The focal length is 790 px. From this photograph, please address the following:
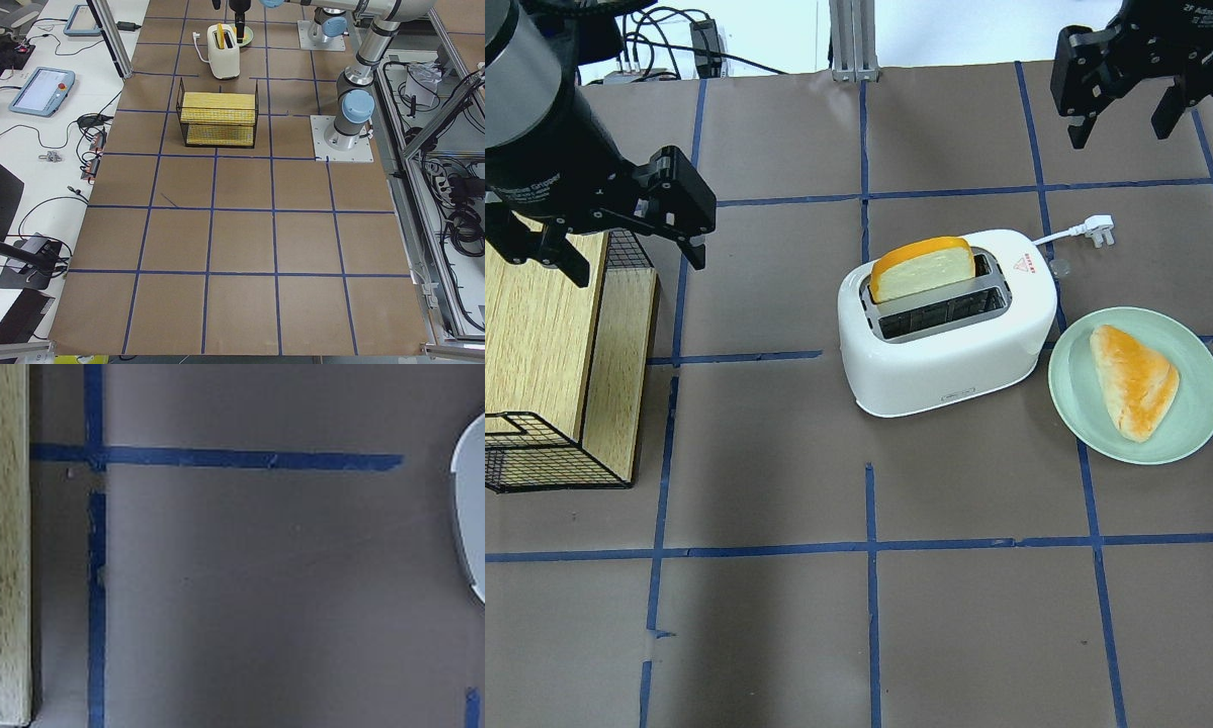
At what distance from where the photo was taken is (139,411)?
467 millimetres

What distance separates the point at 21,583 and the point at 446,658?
263 mm

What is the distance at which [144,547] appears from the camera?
0.47m

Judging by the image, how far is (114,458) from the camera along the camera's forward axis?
46.9 cm

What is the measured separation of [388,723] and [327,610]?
0.08 metres

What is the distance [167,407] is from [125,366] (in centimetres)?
3.3

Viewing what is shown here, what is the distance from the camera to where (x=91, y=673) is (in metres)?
0.48

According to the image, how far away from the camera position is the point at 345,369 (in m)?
0.47

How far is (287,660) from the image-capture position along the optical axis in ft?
1.60

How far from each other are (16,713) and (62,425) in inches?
6.67

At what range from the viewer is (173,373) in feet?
1.53

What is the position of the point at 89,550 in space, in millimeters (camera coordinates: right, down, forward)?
(-90, 3, 471)

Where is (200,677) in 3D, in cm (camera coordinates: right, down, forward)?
(-2.6, 8.1, 48.4)

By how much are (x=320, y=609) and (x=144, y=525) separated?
118mm

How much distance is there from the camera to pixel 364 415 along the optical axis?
47.8cm

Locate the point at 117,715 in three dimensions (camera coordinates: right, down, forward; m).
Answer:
(-0.076, 0.103, 0.482)

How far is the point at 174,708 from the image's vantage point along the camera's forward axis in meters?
0.48

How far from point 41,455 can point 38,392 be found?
0.116ft
